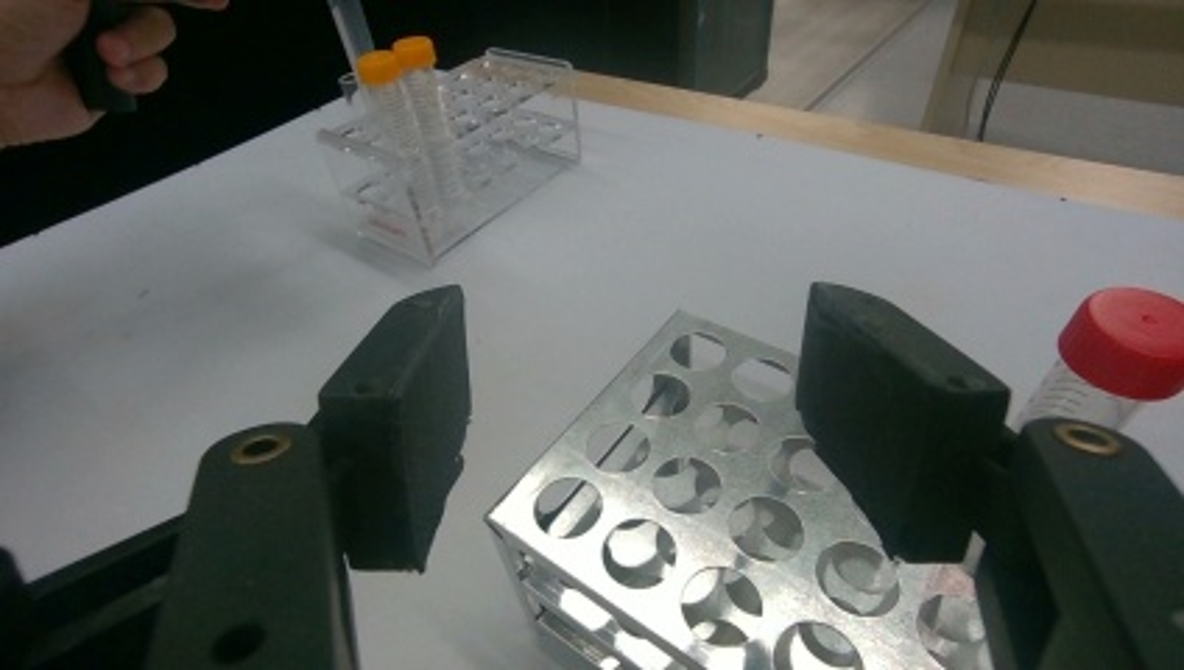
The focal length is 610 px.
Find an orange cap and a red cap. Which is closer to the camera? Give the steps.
Orange cap: at (411, 48), depth ≈ 31.9 cm
Red cap: at (1121, 341), depth ≈ 11.0 cm
Comparison: 11.0 < 31.9
Answer: red cap
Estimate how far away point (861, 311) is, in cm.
9.2
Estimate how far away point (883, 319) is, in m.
0.09
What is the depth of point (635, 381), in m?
0.20
